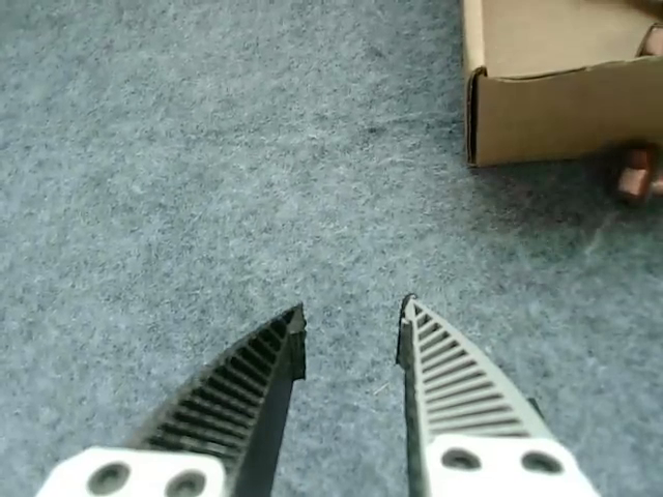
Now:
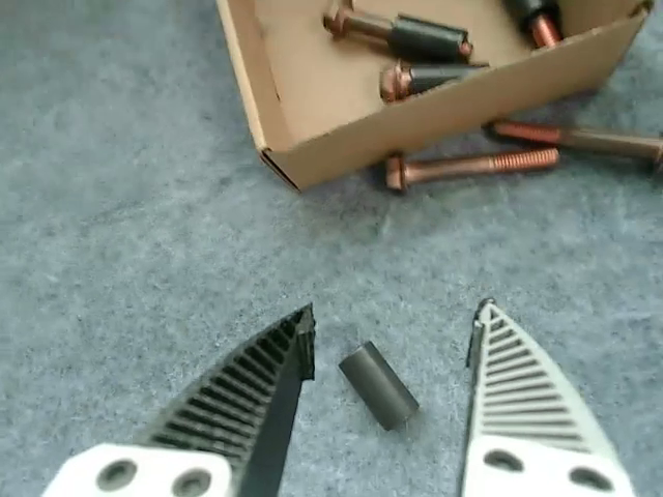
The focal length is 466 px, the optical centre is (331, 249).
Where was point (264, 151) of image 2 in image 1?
[477, 75]
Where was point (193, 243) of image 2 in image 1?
[312, 194]
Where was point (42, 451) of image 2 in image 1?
[52, 386]
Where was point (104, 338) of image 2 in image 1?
[169, 275]
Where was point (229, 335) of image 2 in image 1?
[324, 323]
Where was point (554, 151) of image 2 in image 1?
out of view
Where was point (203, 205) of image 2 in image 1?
[340, 152]
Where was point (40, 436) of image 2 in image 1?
[57, 367]
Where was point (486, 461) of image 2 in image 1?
on the gripper
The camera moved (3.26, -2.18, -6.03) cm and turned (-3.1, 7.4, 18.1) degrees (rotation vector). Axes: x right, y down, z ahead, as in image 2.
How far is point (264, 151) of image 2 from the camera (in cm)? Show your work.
Same point in image 1: (477, 75)
Lens distortion: small
Corrected for the turn = (477, 75) rotated by (3.1, -7.4, -18.1) degrees = (352, 23)
Shift in y = 23 - 151 = -128 px
Pixels from centre = 23 - 249 = -226 px
Depth = (focal length × move down - pixels from centre × move ahead) / shift = (466 × (-2.18) - (-226) × (-6.03)) / (-128) = (-1015.88 - 1362.78) / (-128) = -2378.66 / (-128) = 18.6 cm
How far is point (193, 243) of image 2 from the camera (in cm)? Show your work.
Same point in image 1: (312, 194)
Lens distortion: small
Corrected for the turn = (312, 194) rotated by (3.1, -7.4, -18.1) degrees = (231, 186)
Shift in y = 186 - 243 = -57 px
Pixels from centre = 186 - 249 = -63 px
Depth = (focal length × move down - pixels from centre × move ahead) / shift = (466 × (-2.18) - (-63) × (-6.03)) / (-57) = (-1015.88 - 379.89) / (-57) = -1395.77 / (-57) = 24.5 cm
